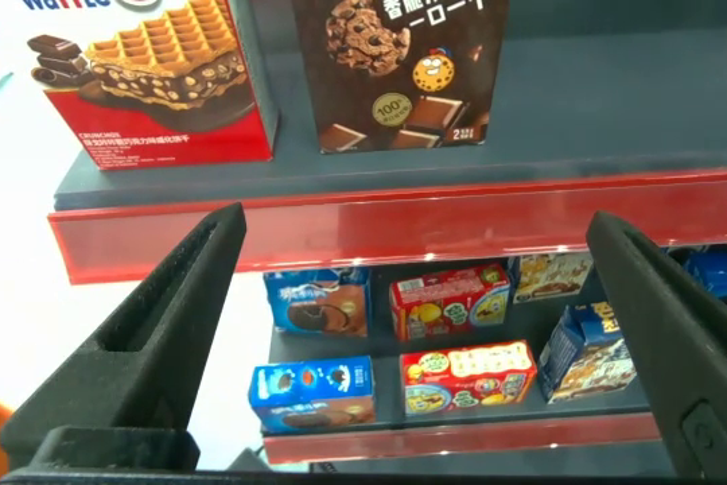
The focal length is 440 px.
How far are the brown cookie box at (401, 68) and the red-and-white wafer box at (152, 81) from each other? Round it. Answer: 11 cm
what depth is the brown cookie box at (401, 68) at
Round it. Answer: 20 cm
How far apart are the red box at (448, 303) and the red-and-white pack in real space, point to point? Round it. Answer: 9 cm
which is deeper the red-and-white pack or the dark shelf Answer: The red-and-white pack
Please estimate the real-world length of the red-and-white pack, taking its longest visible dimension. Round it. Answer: 15 cm
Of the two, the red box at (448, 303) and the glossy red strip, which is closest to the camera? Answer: The glossy red strip
